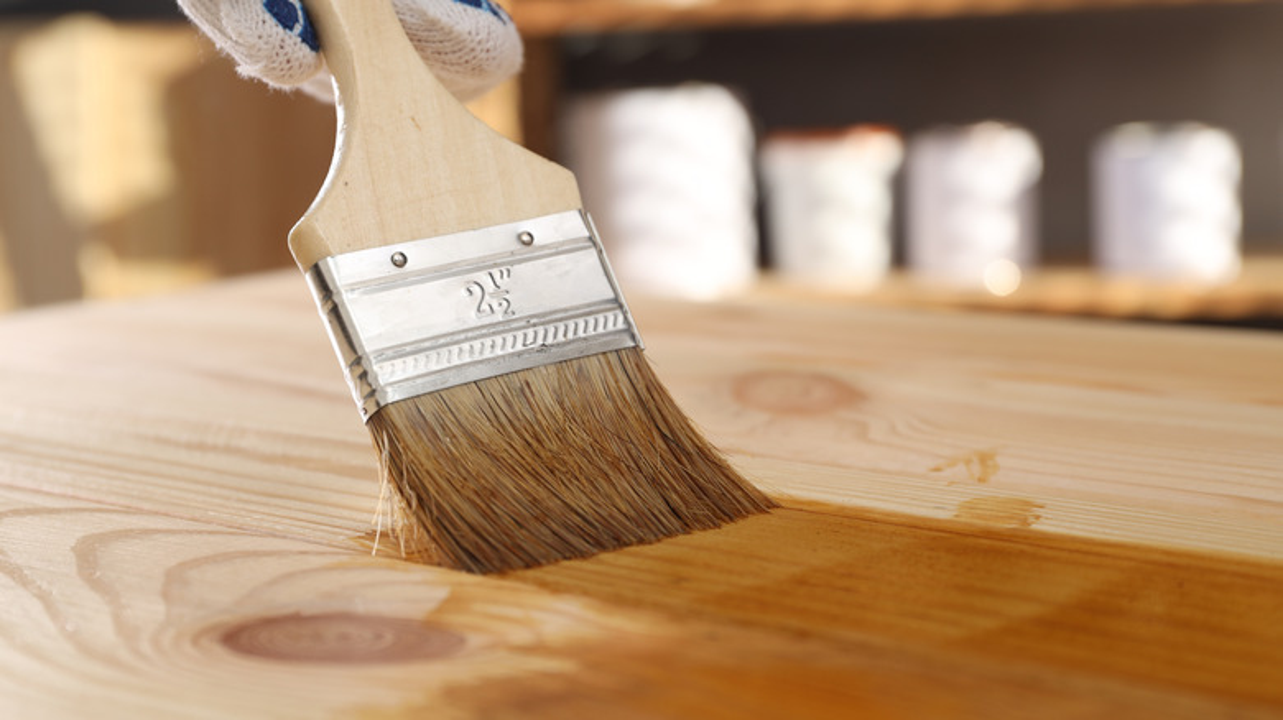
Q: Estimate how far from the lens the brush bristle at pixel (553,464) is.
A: 46.4 cm
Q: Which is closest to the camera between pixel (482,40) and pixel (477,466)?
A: Pixel (477,466)
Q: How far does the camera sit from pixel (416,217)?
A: 47.0 cm
